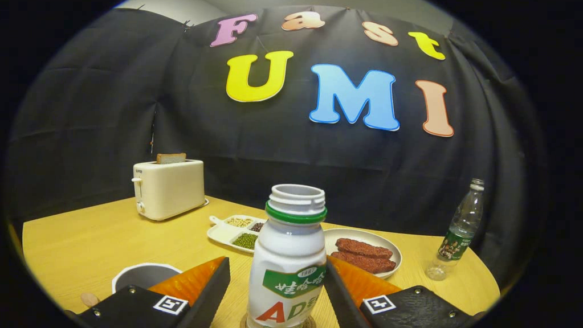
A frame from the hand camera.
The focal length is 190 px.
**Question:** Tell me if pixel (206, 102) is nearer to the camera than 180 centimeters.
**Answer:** Yes.

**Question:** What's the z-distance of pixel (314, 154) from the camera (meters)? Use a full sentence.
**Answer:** Pixel (314, 154) appears at a camera distance of 0.713 meters.

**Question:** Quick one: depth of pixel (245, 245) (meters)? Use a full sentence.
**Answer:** Along the camera's viewing axis, pixel (245, 245) is 0.329 meters out.

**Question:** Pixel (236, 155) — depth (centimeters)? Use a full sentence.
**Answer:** Seen from the camera, pixel (236, 155) lies at a depth of 79.7 centimeters.

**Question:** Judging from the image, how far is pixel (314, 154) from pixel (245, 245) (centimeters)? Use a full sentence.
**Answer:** The straight-line distance between pixel (314, 154) and pixel (245, 245) is 48.0 centimeters.

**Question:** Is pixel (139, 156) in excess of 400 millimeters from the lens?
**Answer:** Yes.

